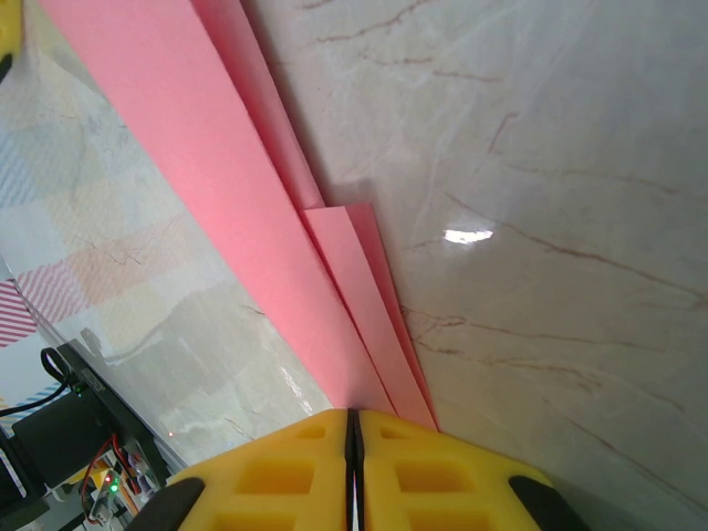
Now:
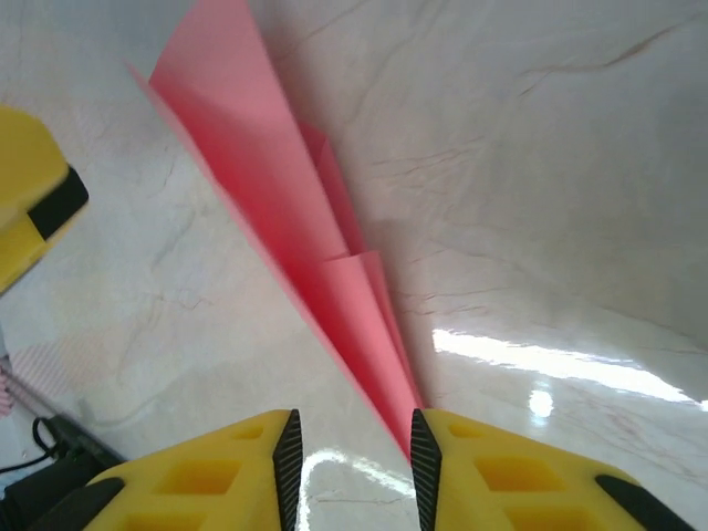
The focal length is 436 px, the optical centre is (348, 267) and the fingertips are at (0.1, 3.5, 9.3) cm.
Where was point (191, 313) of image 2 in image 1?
[124, 270]
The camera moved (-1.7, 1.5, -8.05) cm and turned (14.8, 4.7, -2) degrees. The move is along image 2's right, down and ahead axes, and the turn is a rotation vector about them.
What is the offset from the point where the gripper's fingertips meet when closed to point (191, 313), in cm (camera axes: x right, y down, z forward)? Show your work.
Same point in image 1: (124, 270)
Lens distortion: small
With the camera's turn undone = (124, 270) rotated by (-14.8, -4.7, 2) degrees = (66, 379)
Parallax in x = 66 - 191 = -125 px
Pixels from centre = 66 - 348 = -282 px
Depth = (focal length · move right - pixels from centre · move ahead) / parallax = (436 · (-1.7) - (-282) · (-8.05)) / (-125) = (-741.2 - 2270.1) / (-125) = -3011.3 / (-125) = 24.1 cm
Right of the camera = (x - centre x) · depth / focal length = (191 - 348) · 24.1 / 436 = -8.7 cm
Down from the camera = (y - centre y) · depth / focal length = (313 - 267) · 24.1 / 436 = 2.5 cm
Offset = (right, down, depth) - fingertips = (-8.7, 2.5, 24.1) - (0.1, 3.5, 9.3) = (-8.8, -1.0, 14.8) cm
Would closing now pinch that exact spot? no
